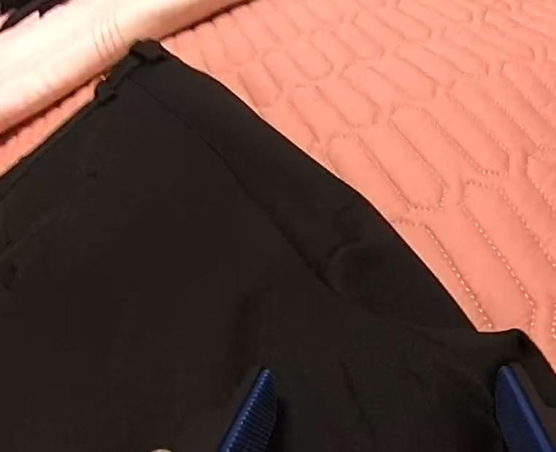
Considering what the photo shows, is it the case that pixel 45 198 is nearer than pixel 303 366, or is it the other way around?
pixel 303 366

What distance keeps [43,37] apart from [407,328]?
47.6 cm

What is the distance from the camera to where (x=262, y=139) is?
19.9 centimetres

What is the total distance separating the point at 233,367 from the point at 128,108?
0.194 metres

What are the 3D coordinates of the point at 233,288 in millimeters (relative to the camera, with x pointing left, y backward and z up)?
(16, -160, -22)

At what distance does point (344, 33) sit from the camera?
285mm

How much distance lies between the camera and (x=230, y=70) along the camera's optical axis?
29.6 centimetres

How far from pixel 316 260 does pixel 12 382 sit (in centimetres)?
15.5

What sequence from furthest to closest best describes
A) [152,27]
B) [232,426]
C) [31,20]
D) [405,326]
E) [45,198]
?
[31,20], [152,27], [45,198], [405,326], [232,426]

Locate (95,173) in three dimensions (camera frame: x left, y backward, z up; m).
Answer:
(0.105, -0.242, 0.030)

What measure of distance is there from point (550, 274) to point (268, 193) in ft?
0.369

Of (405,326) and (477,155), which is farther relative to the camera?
(477,155)

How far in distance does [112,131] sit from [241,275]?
0.509 ft

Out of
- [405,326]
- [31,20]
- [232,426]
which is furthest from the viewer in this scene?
[31,20]

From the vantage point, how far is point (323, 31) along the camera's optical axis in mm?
296

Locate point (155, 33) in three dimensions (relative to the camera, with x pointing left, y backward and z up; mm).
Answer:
(125, -391, 180)

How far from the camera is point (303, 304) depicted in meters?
0.146

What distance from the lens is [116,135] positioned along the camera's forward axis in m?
0.256

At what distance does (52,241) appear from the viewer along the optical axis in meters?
0.221

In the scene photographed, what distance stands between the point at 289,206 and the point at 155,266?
61mm

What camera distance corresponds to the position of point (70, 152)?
27.0cm

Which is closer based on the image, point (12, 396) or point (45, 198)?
point (12, 396)

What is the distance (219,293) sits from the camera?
161 mm
